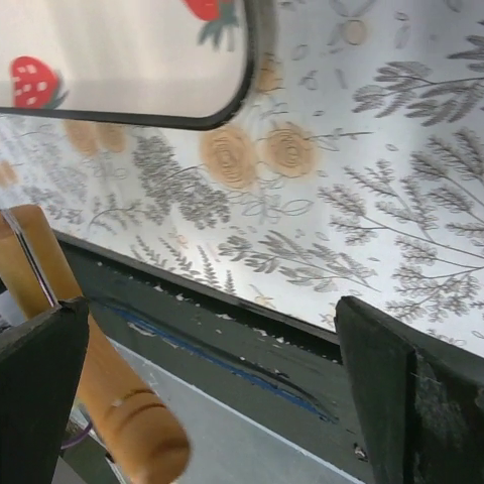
Prompt: In the photo, does the wooden rolling pin at (137, 428) appear to the left of the hand? (Y/N)
Response: Y.

Prompt: Checking: how far is the wooden rolling pin at (137, 428) from my camera right now? No need to be exact.
Response: 0.17 m.

Prompt: By how much should the gripper move forward to bring its tips level with the strawberry tray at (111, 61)? No need to be exact.
Response: 0.18 m.

